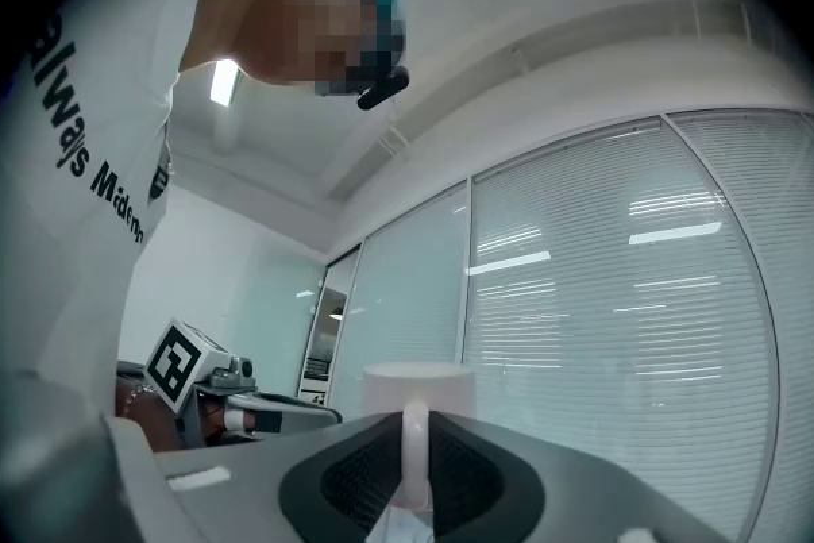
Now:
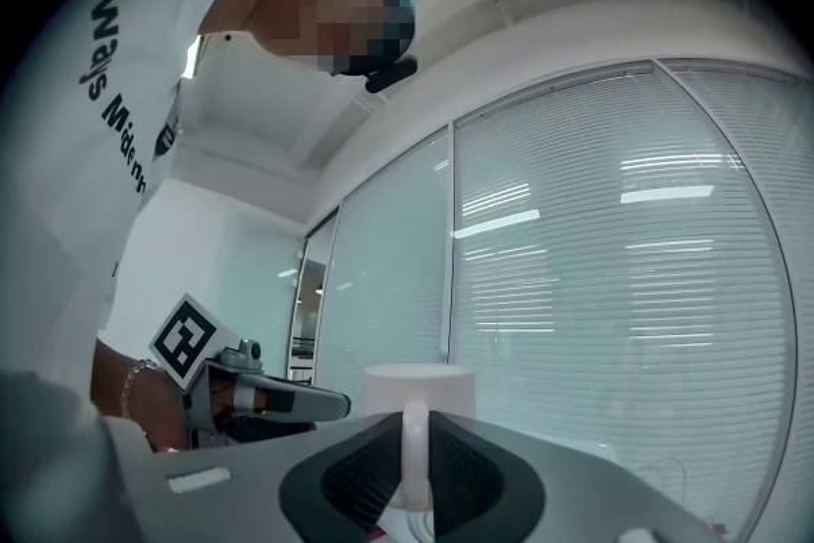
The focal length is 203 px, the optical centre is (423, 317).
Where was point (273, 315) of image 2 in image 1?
[290, 339]
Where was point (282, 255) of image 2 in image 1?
[303, 282]
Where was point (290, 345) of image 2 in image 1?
[304, 366]
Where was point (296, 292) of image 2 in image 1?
[313, 317]
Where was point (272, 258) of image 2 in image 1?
[292, 284]
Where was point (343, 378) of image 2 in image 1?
[358, 411]
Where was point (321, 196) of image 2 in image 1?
[344, 230]
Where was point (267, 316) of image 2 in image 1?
[283, 338]
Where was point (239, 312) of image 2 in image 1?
[258, 334]
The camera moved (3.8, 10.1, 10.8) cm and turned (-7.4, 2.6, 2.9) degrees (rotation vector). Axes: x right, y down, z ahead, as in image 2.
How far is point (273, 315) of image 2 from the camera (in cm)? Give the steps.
In image 1: (290, 339)
Lens distortion: too large to triangulate
Estimated depth ~ 210.2 cm
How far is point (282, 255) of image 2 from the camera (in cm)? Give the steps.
In image 1: (303, 282)
Lens distortion: too large to triangulate
Estimated depth ~ 219.8 cm
